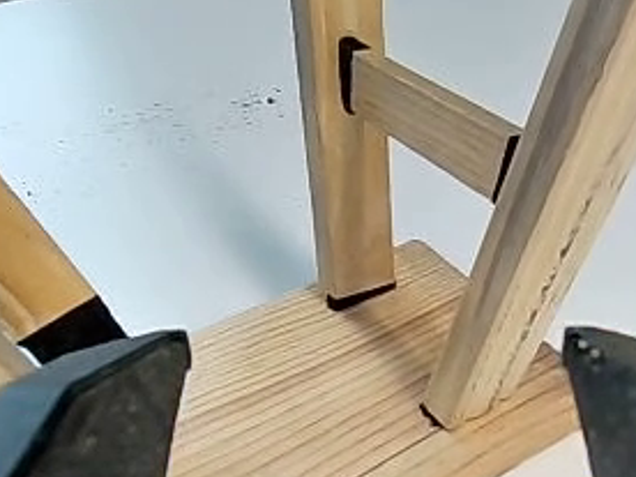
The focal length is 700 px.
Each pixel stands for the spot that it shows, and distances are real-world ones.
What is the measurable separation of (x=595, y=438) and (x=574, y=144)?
0.311 ft

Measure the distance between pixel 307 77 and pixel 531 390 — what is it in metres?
0.149

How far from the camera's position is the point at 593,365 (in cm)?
8.9

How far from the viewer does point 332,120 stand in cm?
27.8

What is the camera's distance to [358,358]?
0.979ft

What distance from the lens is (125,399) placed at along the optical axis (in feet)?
0.280

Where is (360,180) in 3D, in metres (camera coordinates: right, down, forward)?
(0.018, -0.024, 0.295)

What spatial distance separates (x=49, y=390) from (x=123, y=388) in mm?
10

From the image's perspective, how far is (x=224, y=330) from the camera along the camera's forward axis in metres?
0.326

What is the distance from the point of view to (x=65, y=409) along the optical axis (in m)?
0.073

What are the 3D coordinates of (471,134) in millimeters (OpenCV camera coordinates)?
(49, -33, 223)

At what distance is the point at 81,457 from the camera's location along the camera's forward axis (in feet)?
0.241

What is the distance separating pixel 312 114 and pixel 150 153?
28.4cm

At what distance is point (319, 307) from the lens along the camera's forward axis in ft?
1.085

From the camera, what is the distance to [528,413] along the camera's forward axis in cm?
26.1

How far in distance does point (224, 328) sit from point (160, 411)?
0.233 metres

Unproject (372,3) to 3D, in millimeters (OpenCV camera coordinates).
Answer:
(20, -84, 262)
